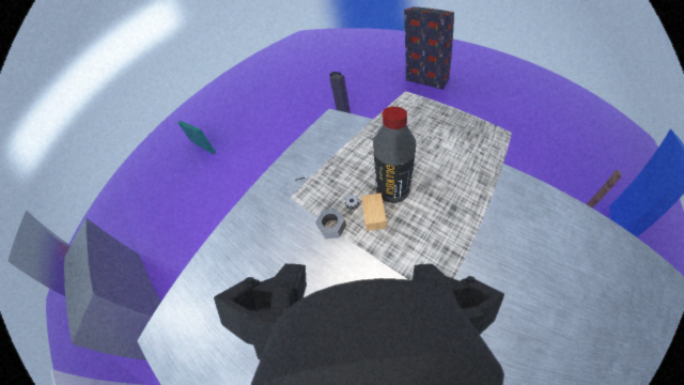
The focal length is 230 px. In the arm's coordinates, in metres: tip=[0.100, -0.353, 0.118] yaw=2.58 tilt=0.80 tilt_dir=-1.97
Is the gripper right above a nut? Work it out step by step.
Nut: at (327, 218)
Where the gripper would land if lowered straight down: (371, 309)
Gap right in the picture: about -0.062 m
Gap up in the picture: about 0.137 m
Picture right, in the arm's axes = (cos(yaw), sin(yaw)) = (cos(2.58), sin(2.58)) = (-0.846, 0.533)
Picture up, in the arm's axes = (-sin(yaw), cos(yaw)) = (-0.533, -0.846)
Move = gap right * picture right + gap up * picture up = -0.062 * (-0.846, 0.533) + 0.137 * (-0.533, -0.846) = (-0.021, -0.149) m
Target = tip + move = (0.100, -0.353) + (-0.021, -0.149) = (0.079, -0.502) m
Distance to move = sqrt((-0.021)^2 + (-0.149)^2) = 0.150 m
Lined up (within 0.02 m)? 0.150 >= 0.02, so no
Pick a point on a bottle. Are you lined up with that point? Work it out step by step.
Bottle: at (393, 156)
Where the gripper would land if lowered straight down: (371, 309)
Gap right in the picture: about 0.038 m
Gap up in the picture: about 0.163 m
Picture right, in the arm's axes = (cos(yaw), sin(yaw)) = (cos(2.58), sin(2.58)) = (-0.846, 0.533)
Picture up, in the arm's axes = (-sin(yaw), cos(yaw)) = (-0.533, -0.846)
Move = gap right * picture right + gap up * picture up = 0.038 * (-0.846, 0.533) + 0.163 * (-0.533, -0.846) = (-0.119, -0.118) m
Target = tip + move = (0.100, -0.353) + (-0.119, -0.118) = (-0.019, -0.471) m
Distance to move = sqrt((-0.119)^2 + (-0.118)^2) = 0.168 m
Lined up (within 0.02 m)? 0.168 >= 0.02, so no
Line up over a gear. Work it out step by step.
Gear: at (352, 202)
Where the gripper would land if lowered straight down: (371, 309)
Gap right in the picture: about -0.026 m
Gap up in the picture: about 0.169 m
Picture right, in the arm's axes = (cos(yaw), sin(yaw)) = (cos(2.58), sin(2.58)) = (-0.846, 0.533)
Picture up, in the arm's axes = (-sin(yaw), cos(yaw)) = (-0.533, -0.846)
Move = gap right * picture right + gap up * picture up = -0.026 * (-0.846, 0.533) + 0.169 * (-0.533, -0.846) = (-0.068, -0.157) m
Target = tip + move = (0.100, -0.353) + (-0.068, -0.157) = (0.032, -0.510) m
Distance to move = sqrt((-0.068)^2 + (-0.157)^2) = 0.171 m
Already lined up (within 0.02 m)? 0.171 >= 0.02, so no
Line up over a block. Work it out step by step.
Block: at (374, 212)
Where the gripper would land if lowered straight down: (371, 309)
Gap right in the picture: about 0.010 m
Gap up in the picture: about 0.135 m
Picture right, in the arm's axes = (cos(yaw), sin(yaw)) = (cos(2.58), sin(2.58)) = (-0.846, 0.533)
Picture up, in the arm's axes = (-sin(yaw), cos(yaw)) = (-0.533, -0.846)
Move = gap right * picture right + gap up * picture up = 0.010 * (-0.846, 0.533) + 0.135 * (-0.533, -0.846) = (-0.080, -0.109) m
Target = tip + move = (0.100, -0.353) + (-0.080, -0.109) = (0.020, -0.462) m
Distance to move = sqrt((-0.080)^2 + (-0.109)^2) = 0.135 m
Already lined up (within 0.02 m)? 0.135 >= 0.02, so no
